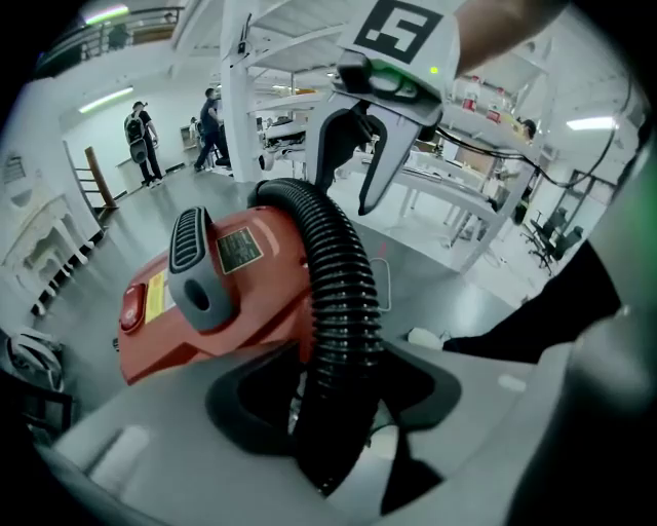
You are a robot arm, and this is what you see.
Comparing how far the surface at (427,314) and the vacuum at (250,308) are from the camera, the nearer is the vacuum at (250,308).
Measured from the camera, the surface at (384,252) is 82.1 centimetres away.
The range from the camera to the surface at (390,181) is 12.3 centimetres.
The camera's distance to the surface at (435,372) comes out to 6.1 centimetres.
